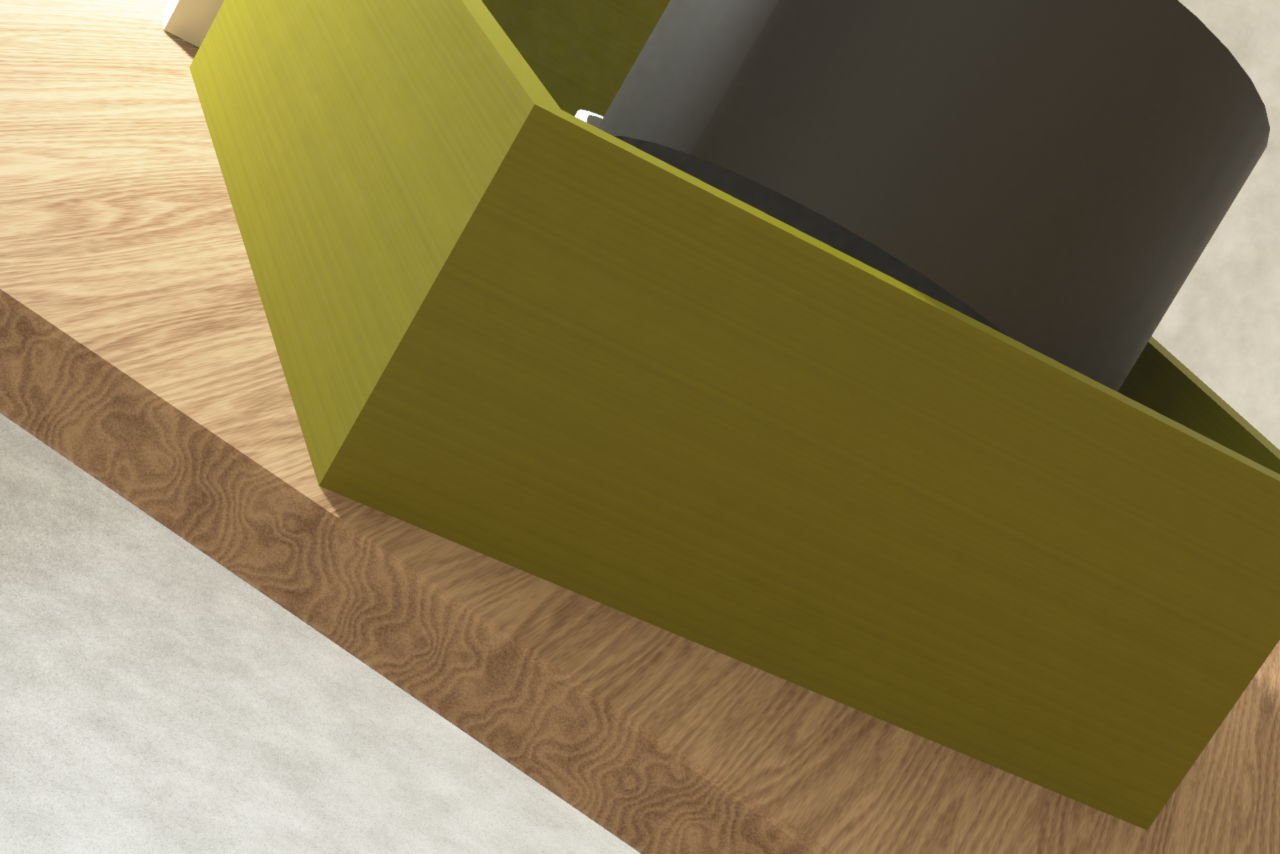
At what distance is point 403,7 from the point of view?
79.3 centimetres

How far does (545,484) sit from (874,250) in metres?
0.131

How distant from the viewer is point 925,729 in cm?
76.5

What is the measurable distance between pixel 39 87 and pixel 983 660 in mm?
389

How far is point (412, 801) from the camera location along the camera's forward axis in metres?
2.577

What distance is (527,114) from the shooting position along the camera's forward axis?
0.653 metres

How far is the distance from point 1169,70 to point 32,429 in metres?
0.355

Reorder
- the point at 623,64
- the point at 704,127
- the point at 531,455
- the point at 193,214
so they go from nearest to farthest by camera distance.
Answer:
the point at 531,455
the point at 704,127
the point at 193,214
the point at 623,64

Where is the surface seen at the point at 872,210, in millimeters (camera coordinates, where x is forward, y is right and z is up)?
(748, 69, 64)

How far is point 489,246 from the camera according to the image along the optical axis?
0.665 m

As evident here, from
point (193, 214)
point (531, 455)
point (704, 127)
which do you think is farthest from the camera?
point (193, 214)

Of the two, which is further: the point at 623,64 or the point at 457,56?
the point at 623,64

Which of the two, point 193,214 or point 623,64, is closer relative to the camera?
point 193,214

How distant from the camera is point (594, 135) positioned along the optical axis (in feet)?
2.162

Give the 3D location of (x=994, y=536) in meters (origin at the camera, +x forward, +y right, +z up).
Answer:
(0.742, 0.105, -0.032)

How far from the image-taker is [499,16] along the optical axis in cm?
104.5

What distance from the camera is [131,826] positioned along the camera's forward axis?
2234mm

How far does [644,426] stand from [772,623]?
0.257ft

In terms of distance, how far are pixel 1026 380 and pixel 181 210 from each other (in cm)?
29.8

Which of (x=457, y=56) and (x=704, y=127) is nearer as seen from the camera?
(x=457, y=56)

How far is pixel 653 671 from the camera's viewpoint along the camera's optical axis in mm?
692

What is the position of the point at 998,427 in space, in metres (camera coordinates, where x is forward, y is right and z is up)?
(0.727, 0.104, 0.000)

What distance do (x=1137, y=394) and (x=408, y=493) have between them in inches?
12.12
